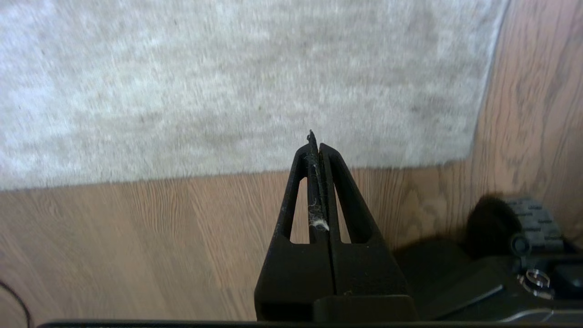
<question>Check: point (8,35) nearer than 60 cm to camera? Answer yes or no.</question>
<answer>Yes.</answer>
<question>I need to know: is the wheel at pixel (533,218) over 20 cm from the camera? Answer yes or no.</question>
<answer>Yes.</answer>
<question>How far does the camera sit from point (136,271)? Tell me briefly.</question>
<answer>Depth: 58.0 cm.</answer>
<question>Say the depth of point (222,307). Answer in a sentence.</question>
<answer>It's roughly 62.5 cm from the lens.</answer>
<question>how far apart point (239,230) and the wheel at pixel (533,218)
Tell me briefly.</question>
<answer>approx 46.3 cm</answer>
<question>Tell me the distance between point (222,307) and point (497,125). Tell me briefly.</question>
<answer>62.2 cm or so.</answer>
<question>From the camera, how far is point (497,125)? Tell me briefly.</question>
<answer>Depth: 45.6 cm.</answer>
